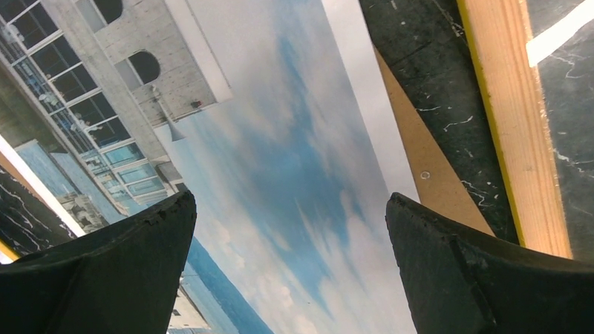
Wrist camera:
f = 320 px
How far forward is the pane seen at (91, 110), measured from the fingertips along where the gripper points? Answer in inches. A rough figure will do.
3in
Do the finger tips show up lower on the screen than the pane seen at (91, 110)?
yes
